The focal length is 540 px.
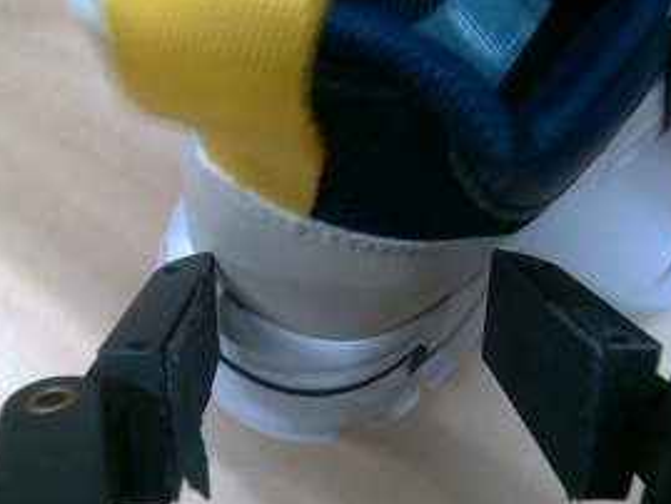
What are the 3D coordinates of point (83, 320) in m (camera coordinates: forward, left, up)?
(0.166, 0.079, -0.021)

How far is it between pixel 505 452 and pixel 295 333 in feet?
0.282

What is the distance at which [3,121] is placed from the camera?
0.624 feet

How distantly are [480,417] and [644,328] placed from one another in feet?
0.192

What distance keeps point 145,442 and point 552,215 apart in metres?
0.144

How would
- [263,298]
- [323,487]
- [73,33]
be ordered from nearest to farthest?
[263,298] → [323,487] → [73,33]

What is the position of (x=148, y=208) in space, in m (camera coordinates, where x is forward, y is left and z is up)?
(0.179, 0.063, 0.015)

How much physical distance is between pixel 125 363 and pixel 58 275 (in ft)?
0.400

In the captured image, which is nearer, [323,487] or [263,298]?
[263,298]

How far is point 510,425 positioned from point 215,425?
0.279 feet

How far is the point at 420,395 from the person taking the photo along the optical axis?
6.26 inches

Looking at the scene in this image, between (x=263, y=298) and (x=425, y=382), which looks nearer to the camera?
(x=263, y=298)

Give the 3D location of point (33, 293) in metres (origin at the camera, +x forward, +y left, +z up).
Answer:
(0.168, 0.096, -0.013)

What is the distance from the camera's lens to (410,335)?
112mm

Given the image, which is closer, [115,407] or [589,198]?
[115,407]

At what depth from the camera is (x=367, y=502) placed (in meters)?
0.150

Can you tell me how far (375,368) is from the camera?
0.117 metres

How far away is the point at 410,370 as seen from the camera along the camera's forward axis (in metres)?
0.135

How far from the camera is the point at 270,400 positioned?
4.95 inches

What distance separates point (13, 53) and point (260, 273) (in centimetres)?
17.5

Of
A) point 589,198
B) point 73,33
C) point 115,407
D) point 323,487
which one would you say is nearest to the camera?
point 115,407

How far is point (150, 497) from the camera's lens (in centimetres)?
6.9

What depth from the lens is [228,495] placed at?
0.150 meters
